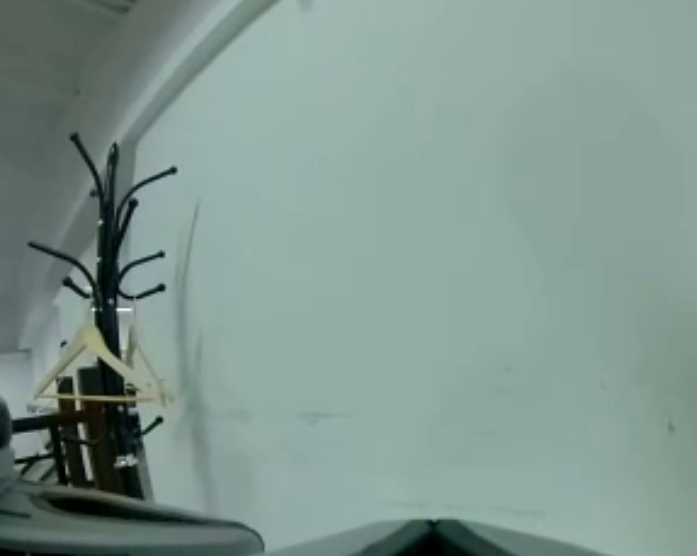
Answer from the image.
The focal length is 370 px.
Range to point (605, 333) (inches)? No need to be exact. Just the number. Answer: 15
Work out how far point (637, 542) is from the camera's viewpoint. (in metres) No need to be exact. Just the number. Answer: 0.30
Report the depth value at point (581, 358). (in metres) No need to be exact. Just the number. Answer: 0.39
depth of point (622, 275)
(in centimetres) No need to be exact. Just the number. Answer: 37
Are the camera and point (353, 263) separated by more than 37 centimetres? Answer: Yes.
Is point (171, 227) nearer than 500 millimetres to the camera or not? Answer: No.
